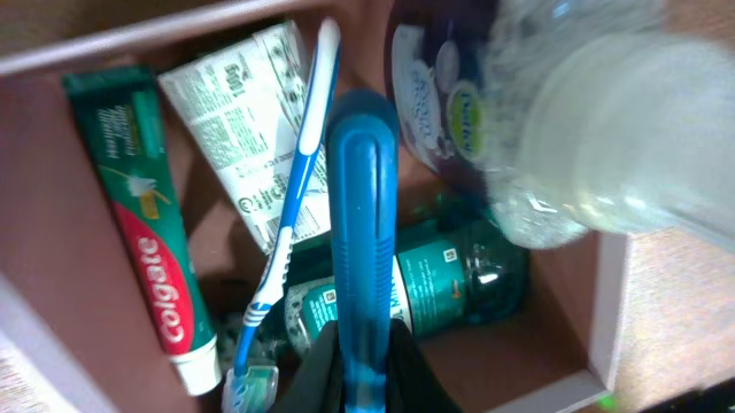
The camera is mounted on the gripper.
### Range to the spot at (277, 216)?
16.1 centimetres, roughly.

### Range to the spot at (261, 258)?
20.4 centimetres, roughly.

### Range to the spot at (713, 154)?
6.5 centimetres, roughly.

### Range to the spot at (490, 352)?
21.2 centimetres, roughly.

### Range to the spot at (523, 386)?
19.1 centimetres, roughly.

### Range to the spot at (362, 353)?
7.7 centimetres, roughly.

